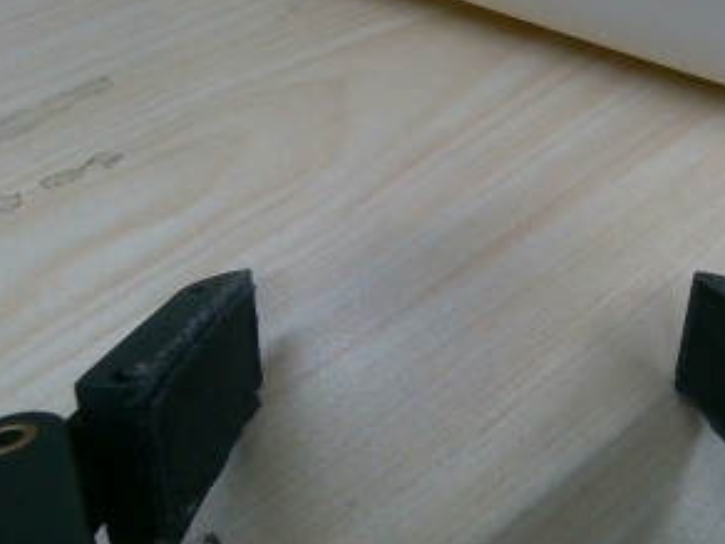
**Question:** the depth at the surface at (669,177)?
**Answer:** 128 mm

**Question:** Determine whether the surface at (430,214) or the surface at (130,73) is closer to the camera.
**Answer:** the surface at (430,214)

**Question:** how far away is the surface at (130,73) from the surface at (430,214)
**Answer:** 103 mm

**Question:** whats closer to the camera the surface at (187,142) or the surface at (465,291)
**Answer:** the surface at (465,291)

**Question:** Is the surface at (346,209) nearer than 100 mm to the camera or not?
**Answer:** no

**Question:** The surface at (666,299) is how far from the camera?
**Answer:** 113 mm

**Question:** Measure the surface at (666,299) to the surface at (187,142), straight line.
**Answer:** 127 mm

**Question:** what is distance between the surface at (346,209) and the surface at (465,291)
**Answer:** 37 mm

